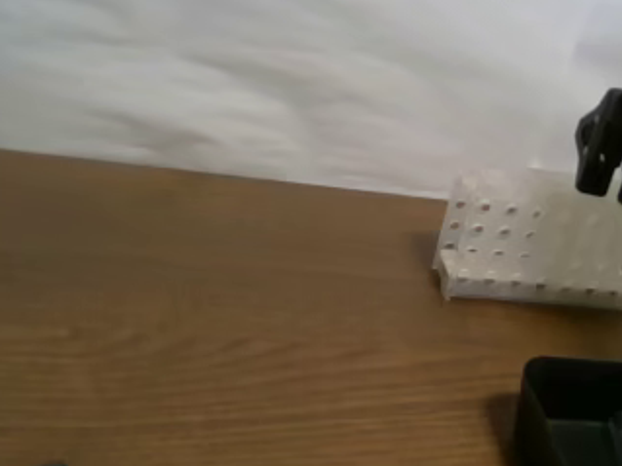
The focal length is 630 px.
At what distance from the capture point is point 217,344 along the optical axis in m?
0.408

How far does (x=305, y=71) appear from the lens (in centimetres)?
59.1

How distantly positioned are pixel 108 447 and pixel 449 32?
1.469ft

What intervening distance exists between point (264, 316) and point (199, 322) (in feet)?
0.142

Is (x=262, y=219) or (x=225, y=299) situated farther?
(x=262, y=219)

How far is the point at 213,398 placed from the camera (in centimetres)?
36.6

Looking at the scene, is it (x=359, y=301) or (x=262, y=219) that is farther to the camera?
(x=262, y=219)

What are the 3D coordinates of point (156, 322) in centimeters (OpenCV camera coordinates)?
(-9.8, 5.9, 42.2)

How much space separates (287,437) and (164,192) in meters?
0.312

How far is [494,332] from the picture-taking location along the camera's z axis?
0.457 metres

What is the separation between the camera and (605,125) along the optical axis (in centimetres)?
37.8

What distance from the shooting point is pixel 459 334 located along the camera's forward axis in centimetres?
44.9

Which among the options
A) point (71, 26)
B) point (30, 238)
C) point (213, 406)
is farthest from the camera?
point (71, 26)

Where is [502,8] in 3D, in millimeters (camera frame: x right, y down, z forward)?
(175, -203, 569)

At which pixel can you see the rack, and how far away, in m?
(546,254), 0.484 m

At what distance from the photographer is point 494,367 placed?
418mm

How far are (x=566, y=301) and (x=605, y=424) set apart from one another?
0.149 meters

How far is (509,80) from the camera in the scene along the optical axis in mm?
598
